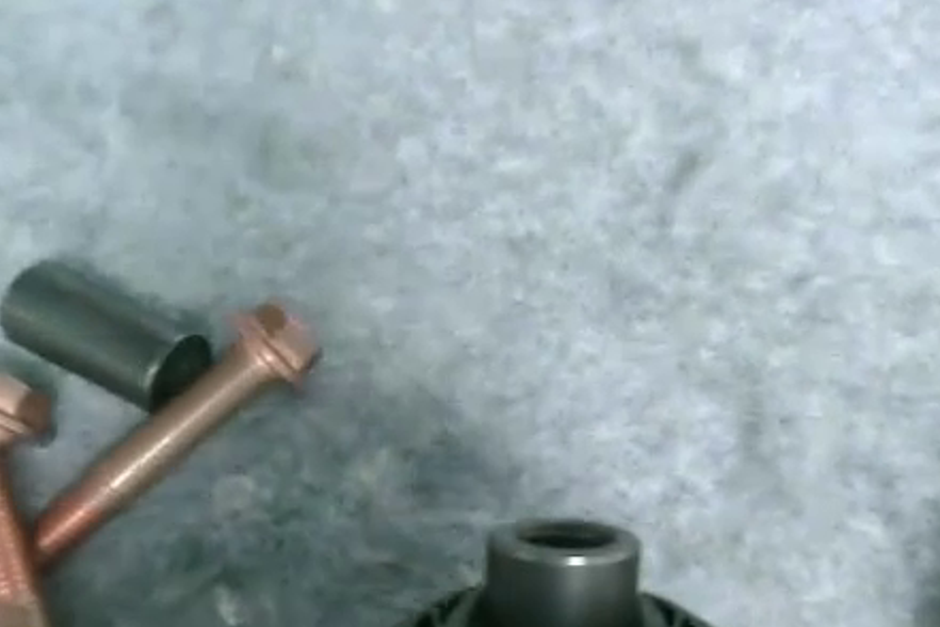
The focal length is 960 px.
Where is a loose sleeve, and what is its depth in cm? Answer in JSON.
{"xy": [92, 333], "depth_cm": 17.7}
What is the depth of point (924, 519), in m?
0.190
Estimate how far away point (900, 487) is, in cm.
19.2
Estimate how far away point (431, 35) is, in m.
0.226
